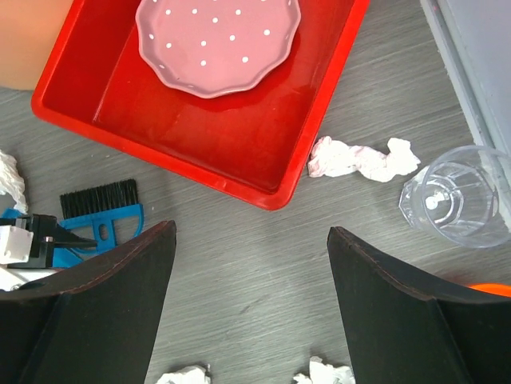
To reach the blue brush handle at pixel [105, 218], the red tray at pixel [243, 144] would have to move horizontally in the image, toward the left.
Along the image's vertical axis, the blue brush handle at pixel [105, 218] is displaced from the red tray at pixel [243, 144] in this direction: down.
